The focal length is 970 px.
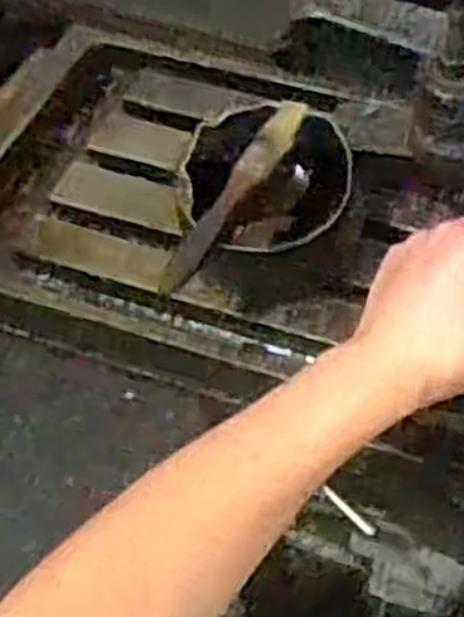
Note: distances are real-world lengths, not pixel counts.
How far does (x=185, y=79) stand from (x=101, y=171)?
0.097 m

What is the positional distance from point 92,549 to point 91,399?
29.7 cm

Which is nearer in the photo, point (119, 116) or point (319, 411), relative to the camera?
point (319, 411)

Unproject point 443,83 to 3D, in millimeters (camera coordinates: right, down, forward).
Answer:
(117, -125, 532)

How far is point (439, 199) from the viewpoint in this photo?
0.608m

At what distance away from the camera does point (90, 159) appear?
2.295 feet

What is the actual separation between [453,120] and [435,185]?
0.080 metres

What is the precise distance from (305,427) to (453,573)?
0.304 m

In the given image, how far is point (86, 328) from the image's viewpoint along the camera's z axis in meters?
0.619

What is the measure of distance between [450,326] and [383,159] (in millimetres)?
211

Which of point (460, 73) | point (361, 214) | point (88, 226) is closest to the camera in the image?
point (460, 73)

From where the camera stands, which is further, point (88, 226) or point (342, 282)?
point (88, 226)

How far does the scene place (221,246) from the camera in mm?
545

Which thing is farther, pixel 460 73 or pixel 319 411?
pixel 460 73

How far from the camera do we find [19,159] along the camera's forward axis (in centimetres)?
68.7

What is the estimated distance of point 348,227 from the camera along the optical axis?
582 mm

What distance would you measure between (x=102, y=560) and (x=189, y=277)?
233 mm

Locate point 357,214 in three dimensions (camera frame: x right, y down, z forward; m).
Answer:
(0.077, -0.057, 0.590)

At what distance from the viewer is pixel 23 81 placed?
0.721m

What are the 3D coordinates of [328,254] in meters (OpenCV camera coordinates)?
(0.058, -0.032, 0.573)

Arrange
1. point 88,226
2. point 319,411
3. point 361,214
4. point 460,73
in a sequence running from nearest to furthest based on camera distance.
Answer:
point 319,411 → point 460,73 → point 361,214 → point 88,226

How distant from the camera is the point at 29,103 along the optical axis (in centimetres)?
71.3

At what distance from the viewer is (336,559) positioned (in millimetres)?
684
